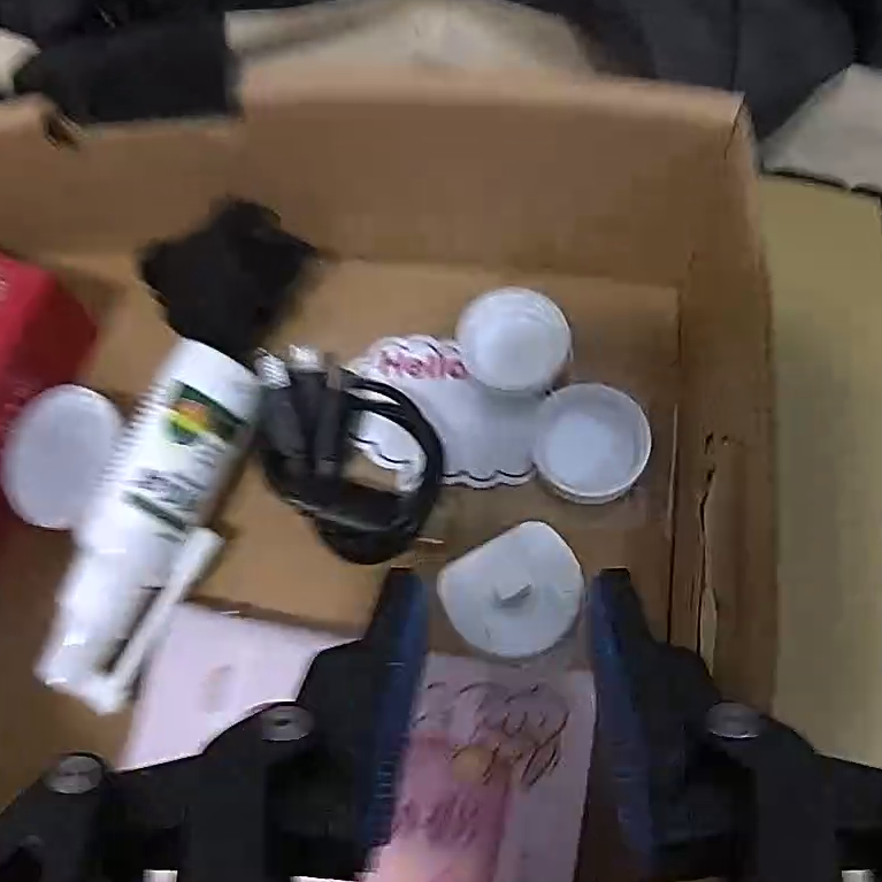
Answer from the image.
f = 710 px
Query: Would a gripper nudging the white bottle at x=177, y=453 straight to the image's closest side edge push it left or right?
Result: left
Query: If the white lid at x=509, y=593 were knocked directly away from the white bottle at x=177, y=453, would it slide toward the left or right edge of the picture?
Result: right
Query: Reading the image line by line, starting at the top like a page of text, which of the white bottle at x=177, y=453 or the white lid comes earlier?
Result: the white bottle
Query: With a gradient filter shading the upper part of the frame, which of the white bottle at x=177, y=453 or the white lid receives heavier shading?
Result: the white bottle
